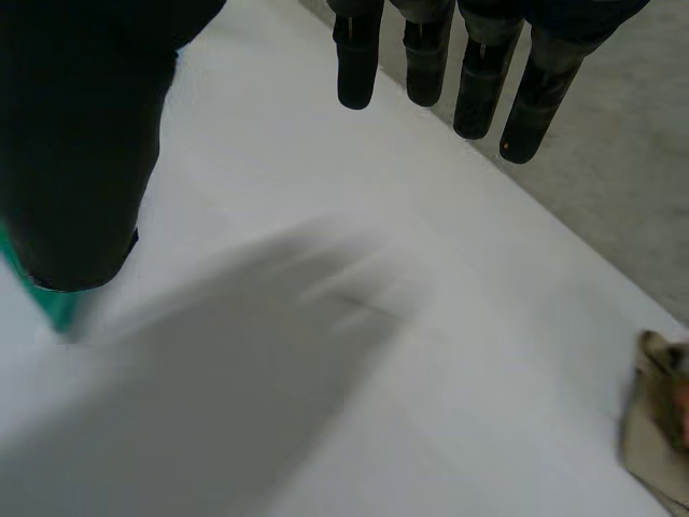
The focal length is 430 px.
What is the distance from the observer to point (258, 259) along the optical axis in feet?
0.74

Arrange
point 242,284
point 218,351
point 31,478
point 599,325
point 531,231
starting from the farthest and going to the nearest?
1. point 531,231
2. point 599,325
3. point 242,284
4. point 218,351
5. point 31,478

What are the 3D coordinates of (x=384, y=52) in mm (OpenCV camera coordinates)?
(74, -339, 707)

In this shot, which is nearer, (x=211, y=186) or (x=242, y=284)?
(x=242, y=284)

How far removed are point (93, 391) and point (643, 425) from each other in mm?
328

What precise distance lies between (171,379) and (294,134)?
25.2 centimetres

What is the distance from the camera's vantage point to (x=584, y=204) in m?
0.62

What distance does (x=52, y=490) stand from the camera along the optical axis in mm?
118

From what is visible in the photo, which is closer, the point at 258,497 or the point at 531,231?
the point at 258,497

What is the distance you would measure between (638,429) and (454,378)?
14.6 centimetres

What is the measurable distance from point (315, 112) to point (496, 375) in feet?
0.96

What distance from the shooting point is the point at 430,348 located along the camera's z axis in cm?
24.9

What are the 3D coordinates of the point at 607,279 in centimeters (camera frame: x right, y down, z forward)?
(34.9, 3.2, 55.0)

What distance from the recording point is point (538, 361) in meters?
0.30

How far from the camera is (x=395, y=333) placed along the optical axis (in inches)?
9.54

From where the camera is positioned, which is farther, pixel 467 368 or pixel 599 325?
pixel 599 325

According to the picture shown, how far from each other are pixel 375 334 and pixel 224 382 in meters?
0.09

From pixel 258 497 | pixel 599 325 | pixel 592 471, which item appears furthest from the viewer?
pixel 599 325

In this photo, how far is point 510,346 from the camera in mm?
298

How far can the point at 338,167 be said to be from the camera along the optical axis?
0.36 meters

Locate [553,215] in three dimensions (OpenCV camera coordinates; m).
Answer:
(0.324, -0.059, 0.642)

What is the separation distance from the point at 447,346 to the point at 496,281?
125mm

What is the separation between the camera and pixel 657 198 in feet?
1.87
